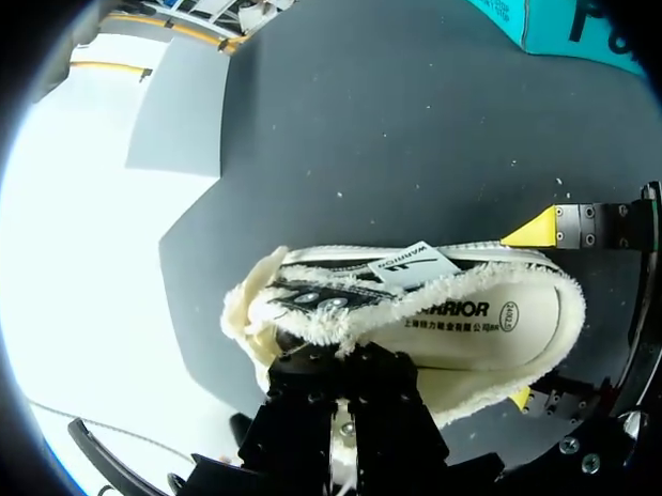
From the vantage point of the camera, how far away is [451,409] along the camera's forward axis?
0.245 feet

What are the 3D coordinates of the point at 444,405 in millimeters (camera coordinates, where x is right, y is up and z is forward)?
(55, -78, 81)

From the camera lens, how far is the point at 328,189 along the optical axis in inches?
7.22

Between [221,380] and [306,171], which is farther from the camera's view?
[221,380]

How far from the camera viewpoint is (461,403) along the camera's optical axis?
77 mm

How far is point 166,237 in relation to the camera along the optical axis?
432 millimetres

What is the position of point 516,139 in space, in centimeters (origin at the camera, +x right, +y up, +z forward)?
(12.3, 7.5, 10.1)

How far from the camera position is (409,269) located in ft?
0.33

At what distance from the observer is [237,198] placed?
10.02 inches

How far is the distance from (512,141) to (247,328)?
0.21 metres

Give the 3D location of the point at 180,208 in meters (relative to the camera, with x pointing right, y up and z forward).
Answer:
(-0.267, 0.070, 0.332)

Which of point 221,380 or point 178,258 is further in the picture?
point 178,258

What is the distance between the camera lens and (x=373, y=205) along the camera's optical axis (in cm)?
16.3

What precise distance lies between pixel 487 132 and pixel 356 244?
0.427ft

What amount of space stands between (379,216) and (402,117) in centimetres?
8.1

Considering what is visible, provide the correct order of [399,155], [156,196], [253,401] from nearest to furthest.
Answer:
[399,155] < [156,196] < [253,401]

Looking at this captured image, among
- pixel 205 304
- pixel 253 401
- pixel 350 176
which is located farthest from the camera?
pixel 205 304

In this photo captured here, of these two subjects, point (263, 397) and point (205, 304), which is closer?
point (263, 397)

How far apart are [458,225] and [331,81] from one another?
0.578 feet

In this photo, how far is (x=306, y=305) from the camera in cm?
8.6

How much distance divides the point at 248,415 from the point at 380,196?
0.40m

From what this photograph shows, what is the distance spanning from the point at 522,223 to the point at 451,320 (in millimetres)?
78

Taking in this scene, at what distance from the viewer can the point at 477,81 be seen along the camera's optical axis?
108 mm
